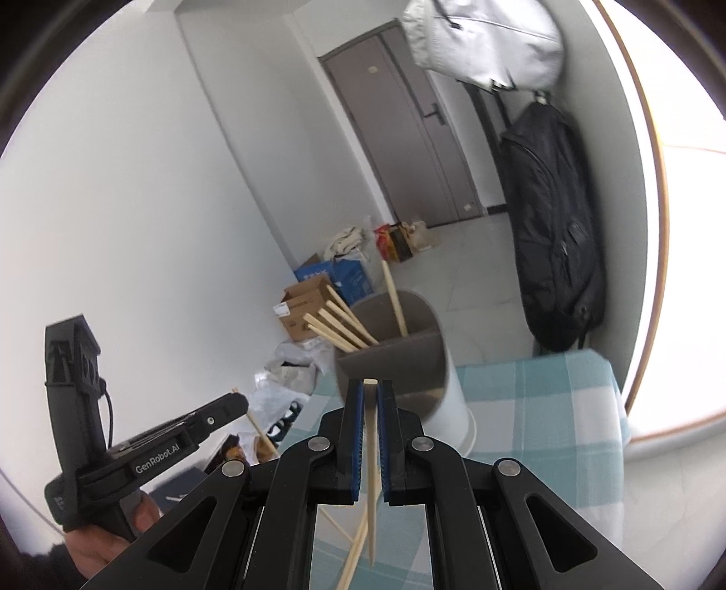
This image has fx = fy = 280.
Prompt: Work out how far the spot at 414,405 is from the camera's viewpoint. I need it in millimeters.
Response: 230 mm

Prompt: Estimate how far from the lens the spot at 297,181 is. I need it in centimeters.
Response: 157.1 cm

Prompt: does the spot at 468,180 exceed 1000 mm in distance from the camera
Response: yes

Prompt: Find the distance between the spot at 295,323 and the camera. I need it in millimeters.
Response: 1256 mm

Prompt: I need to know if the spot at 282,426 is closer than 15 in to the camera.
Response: no

